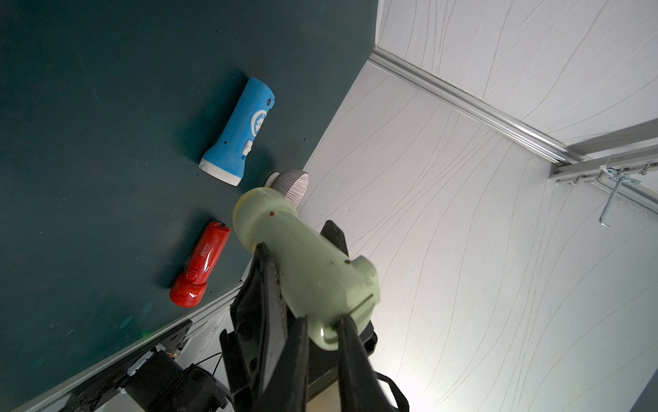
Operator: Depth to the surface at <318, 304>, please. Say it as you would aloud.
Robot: ten centimetres
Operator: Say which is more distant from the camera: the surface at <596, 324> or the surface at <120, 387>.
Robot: the surface at <596, 324>
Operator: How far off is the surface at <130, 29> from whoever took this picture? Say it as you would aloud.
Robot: fifteen centimetres
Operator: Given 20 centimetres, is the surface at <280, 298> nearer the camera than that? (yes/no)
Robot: yes
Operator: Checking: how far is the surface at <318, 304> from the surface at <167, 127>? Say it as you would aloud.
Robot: twenty-one centimetres
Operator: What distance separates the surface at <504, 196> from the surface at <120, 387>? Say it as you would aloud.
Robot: eighty-seven centimetres
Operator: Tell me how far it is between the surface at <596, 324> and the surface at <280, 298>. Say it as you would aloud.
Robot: eighty-four centimetres
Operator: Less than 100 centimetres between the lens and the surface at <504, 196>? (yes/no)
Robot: yes
